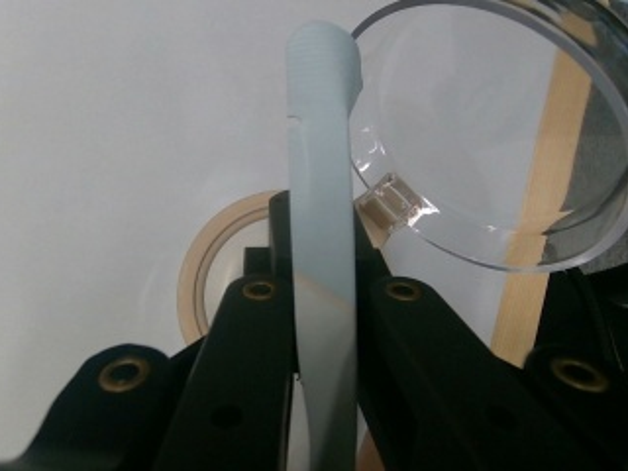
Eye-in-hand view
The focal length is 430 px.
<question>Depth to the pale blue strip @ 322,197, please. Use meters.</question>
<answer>0.080 meters</answer>
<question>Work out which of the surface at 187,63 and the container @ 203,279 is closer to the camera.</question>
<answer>the container @ 203,279</answer>
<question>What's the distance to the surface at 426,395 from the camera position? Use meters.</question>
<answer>0.058 meters</answer>
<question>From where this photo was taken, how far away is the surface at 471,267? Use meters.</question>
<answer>0.262 meters</answer>
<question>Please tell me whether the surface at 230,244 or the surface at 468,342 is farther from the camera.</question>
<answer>the surface at 230,244</answer>
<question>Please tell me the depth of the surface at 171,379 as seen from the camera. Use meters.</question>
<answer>0.062 meters</answer>
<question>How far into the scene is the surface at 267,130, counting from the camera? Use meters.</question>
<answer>0.259 meters</answer>
